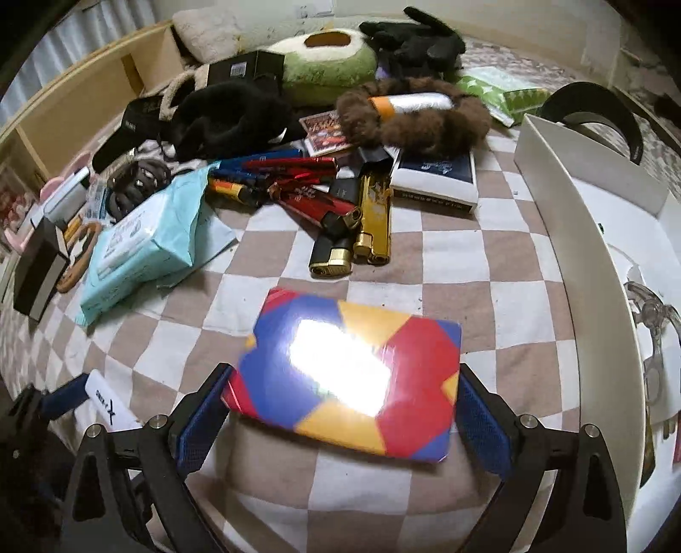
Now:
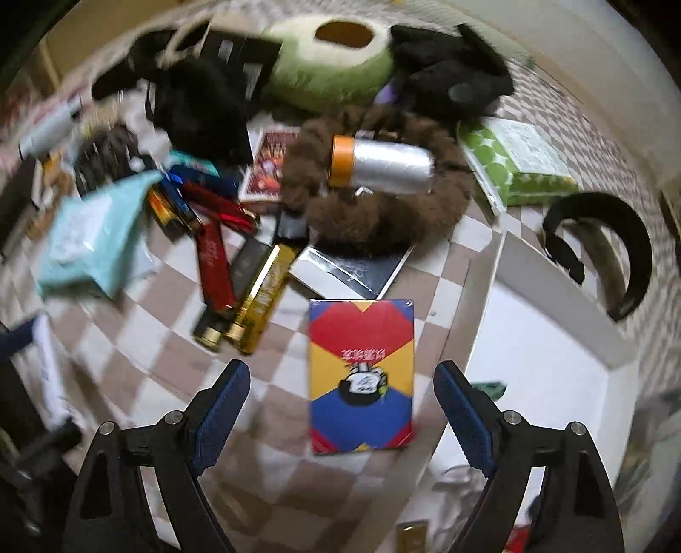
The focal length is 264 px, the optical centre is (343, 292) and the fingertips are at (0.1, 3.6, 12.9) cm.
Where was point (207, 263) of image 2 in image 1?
[307, 198]
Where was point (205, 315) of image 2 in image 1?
[318, 246]
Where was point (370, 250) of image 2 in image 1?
[444, 154]
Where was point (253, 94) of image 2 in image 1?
[279, 95]
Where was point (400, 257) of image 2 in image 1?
[468, 155]
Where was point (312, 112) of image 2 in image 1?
[330, 102]
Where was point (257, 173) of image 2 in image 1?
[315, 140]
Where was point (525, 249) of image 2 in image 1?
[556, 129]
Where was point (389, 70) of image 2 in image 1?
[374, 57]
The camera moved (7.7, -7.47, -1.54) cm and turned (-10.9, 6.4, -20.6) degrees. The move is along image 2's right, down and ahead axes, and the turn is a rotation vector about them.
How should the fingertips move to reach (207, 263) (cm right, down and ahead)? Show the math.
In image 1: (307, 198)
Lens distortion: large, but it mostly cancels out here
With the camera's turn undone = (307, 198) rotated by (10.9, -6.4, 20.6) degrees = (321, 122)
Disparity in y = 122 − 263 = -141 px
Pixels from centre = 122 − 292 = -170 px
Depth = (focal length × move down − pixels from centre × move ahead) / disparity = (264 × (-7.47) − (-170) × (-1.54)) / (-141) = (-1972.08 − 261.8) / (-141) = -2233.88 / (-141) = 15.8 cm
Right of the camera ≈ -9.0 cm
Down from the camera ≈ -1.9 cm
Offset = (right, down, depth) − fingertips = (-9.0, -1.9, 15.8) − (0.1, 3.6, 12.9) = (-9.1, -5.5, 2.9) cm
Between the fingers? no
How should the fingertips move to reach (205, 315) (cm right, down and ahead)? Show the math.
In image 1: (318, 246)
Lens distortion: large, but it mostly cancels out here
With the camera's turn undone = (318, 246) rotated by (10.9, -6.4, 20.6) degrees = (315, 180)
Disparity in y = 180 − 315 = -135 px
Pixels from centre = 180 − 292 = -112 px
Depth = (focal length × move down − pixels from centre × move ahead) / disparity = (264 × (-7.47) − (-112) × (-1.54)) / (-135) = (-1972.08 − 172.48) / (-135) = -2144.56 / (-135) = 15.9 cm
Right of the camera ≈ -9.2 cm
Down from the camera ≈ 1.5 cm
Offset = (right, down, depth) − fingertips = (-9.2, 1.5, 15.9) − (0.1, 3.6, 12.9) = (-9.3, -2.1, 3.0) cm
Between the fingers? no
